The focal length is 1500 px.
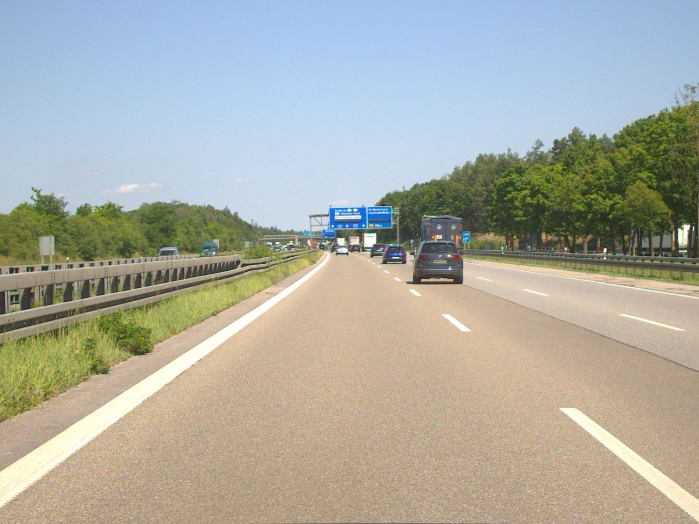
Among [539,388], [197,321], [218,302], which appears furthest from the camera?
[218,302]

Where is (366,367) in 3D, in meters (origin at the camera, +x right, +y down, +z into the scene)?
(0.20, 1.22, 17.41)

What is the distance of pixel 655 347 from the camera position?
68.1ft

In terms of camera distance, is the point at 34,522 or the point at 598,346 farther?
the point at 598,346

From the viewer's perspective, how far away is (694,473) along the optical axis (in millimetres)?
9643

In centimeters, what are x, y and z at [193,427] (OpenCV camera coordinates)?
(-123, 130, 1184)

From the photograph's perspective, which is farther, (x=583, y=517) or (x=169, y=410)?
(x=169, y=410)

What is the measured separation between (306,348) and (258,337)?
2384 millimetres

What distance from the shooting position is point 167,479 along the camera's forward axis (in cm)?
927

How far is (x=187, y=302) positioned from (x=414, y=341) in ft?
21.9

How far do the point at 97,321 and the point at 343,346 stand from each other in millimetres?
3938

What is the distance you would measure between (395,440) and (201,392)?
3.92 m

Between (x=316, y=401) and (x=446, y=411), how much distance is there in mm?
1329

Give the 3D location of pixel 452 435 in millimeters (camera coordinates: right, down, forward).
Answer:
(796, 1327, 11538)

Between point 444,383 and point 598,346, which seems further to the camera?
point 598,346

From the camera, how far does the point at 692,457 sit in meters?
10.3

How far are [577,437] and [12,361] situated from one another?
5586mm

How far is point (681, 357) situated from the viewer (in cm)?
1887

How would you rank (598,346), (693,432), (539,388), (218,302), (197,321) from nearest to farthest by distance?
(693,432), (539,388), (598,346), (197,321), (218,302)

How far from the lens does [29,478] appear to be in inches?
367

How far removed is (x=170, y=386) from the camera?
49.7ft

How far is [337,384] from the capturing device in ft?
50.6

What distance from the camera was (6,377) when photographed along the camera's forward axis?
1261 cm
